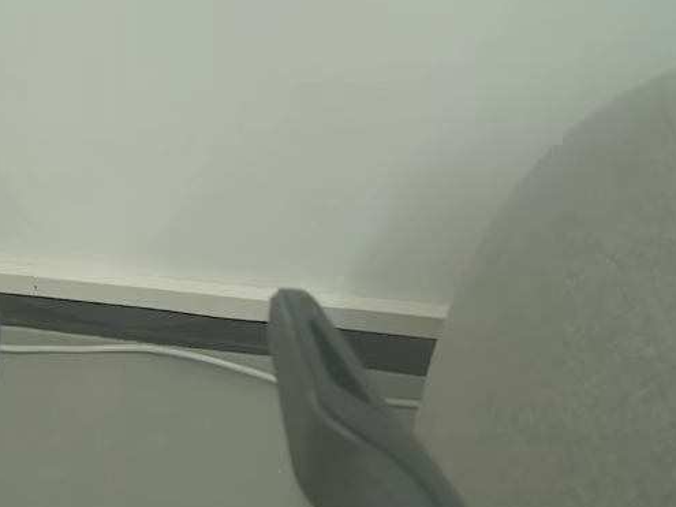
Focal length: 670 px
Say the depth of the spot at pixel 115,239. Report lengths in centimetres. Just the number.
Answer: 53.2
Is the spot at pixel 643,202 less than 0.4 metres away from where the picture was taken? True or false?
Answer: true
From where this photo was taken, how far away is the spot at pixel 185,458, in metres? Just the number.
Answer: 0.512
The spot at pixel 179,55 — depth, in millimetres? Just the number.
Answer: 431
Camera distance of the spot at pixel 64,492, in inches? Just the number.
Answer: 18.5
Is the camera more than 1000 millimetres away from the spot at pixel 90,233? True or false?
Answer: false
